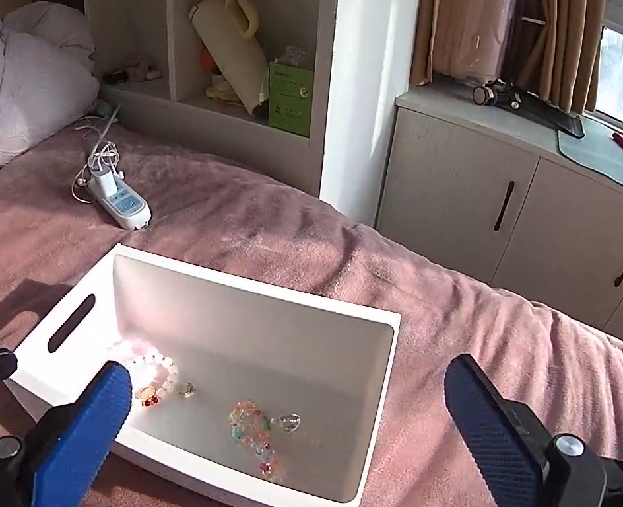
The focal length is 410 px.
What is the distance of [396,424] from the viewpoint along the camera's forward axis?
0.347m

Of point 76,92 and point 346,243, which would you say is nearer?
point 346,243

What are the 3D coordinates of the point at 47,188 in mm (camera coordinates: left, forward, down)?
(487, 632, -120)

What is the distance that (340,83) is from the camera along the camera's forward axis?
62.8 centimetres

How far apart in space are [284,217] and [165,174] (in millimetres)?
247

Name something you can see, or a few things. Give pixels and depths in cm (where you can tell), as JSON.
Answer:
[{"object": "box", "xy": [250, 328], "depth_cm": 37.4}, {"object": "colourful bracelet", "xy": [250, 424]}]

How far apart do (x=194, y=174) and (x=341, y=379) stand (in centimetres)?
45.0

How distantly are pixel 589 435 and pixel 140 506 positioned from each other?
1.416 feet

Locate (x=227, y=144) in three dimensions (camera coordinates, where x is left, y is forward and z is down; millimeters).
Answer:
(166, 774, -216)

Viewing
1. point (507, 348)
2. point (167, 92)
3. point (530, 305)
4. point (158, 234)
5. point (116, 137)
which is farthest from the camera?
point (167, 92)

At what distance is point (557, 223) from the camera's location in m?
0.816

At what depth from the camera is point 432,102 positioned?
906 millimetres

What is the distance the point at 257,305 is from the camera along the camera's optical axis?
0.355 meters

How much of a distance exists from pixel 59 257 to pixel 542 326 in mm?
662

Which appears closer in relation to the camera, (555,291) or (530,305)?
(530,305)

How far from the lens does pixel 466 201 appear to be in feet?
3.048

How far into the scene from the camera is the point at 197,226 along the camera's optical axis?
0.564 meters

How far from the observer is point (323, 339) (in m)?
0.356
